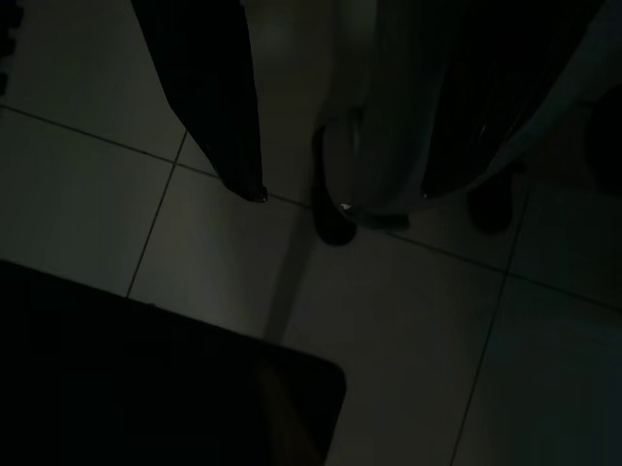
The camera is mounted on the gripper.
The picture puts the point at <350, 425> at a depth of 65.0 cm.
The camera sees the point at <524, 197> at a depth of 67.8 cm.
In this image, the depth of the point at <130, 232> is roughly 65.3 cm.
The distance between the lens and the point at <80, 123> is 66.0 cm.
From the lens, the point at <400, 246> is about 66.4 cm away.
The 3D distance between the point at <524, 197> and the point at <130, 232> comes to 69.1 cm.
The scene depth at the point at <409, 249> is 66.4 cm.
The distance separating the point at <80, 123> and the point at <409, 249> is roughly 61.3 cm.
